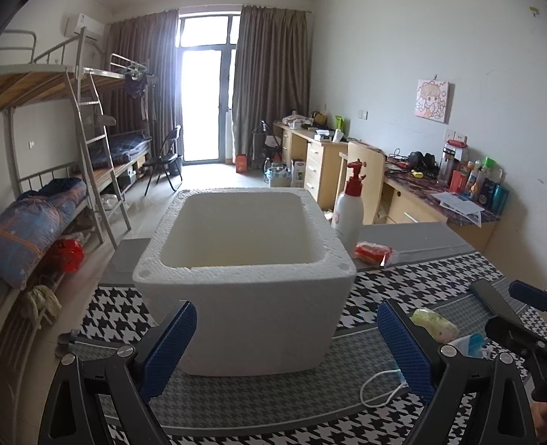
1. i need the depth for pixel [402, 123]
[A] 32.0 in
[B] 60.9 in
B
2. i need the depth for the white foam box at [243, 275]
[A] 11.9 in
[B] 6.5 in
B
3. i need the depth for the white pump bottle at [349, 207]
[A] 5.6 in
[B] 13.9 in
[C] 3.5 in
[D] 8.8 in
B
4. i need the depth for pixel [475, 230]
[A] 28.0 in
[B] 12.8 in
A
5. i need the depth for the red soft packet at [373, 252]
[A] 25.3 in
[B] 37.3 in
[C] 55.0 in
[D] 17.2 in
D
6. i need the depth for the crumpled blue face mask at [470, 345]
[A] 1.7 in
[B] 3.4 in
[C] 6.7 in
C
